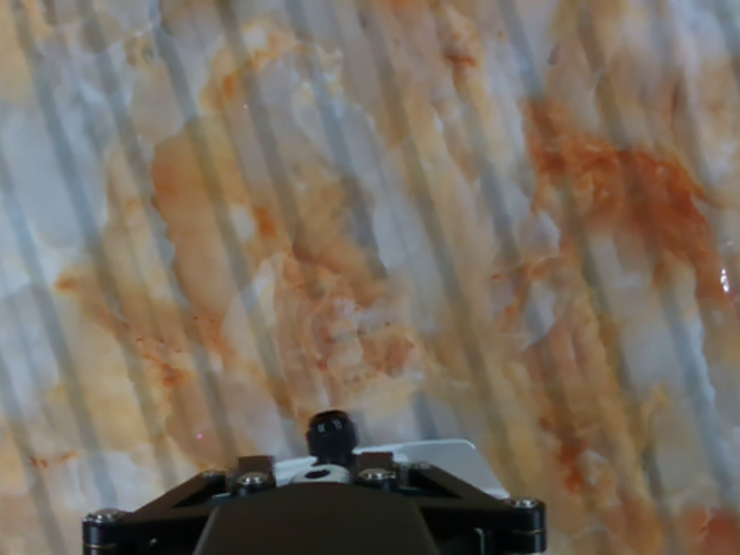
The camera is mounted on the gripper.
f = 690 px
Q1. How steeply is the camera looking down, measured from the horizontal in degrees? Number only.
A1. 87

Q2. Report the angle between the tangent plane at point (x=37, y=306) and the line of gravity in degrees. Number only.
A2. 90

